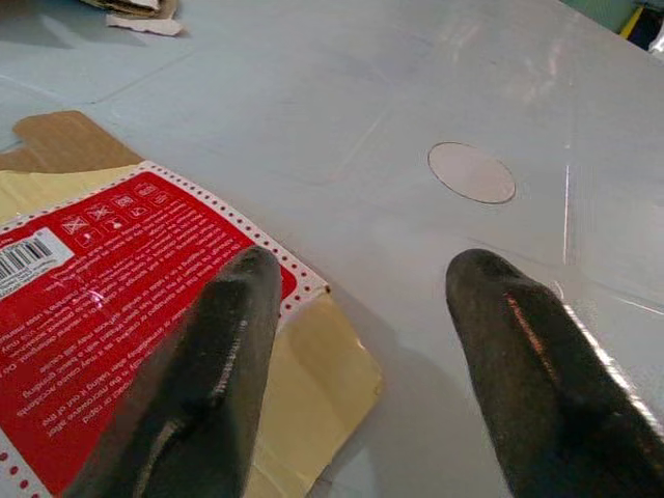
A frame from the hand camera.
I need the actual distance from the spot at pixel (x=367, y=458) to the spot at pixel (x=154, y=87), not the on-screen one. I need it in inches. 7.5 inches
Out of the spot at pixel (x=154, y=87) and the spot at pixel (x=523, y=54), which is closer in? the spot at pixel (x=154, y=87)
I want to know how far the spot at pixel (x=44, y=40) is from the camera. I need it in inches. 8.4 inches
What's the distance from my viewpoint to the spot at pixel (x=58, y=180)? I need it in inches. 6.0 inches
How far is it from the spot at pixel (x=44, y=40) over to the spot at pixel (x=349, y=222)? I need it in inches. 7.1 inches
Tell me whether the spot at pixel (x=349, y=222) is closer to the camera than the spot at pixel (x=367, y=458). True or false? false
Find the depth of the spot at pixel (x=191, y=120). I need it in inches. 7.8 inches
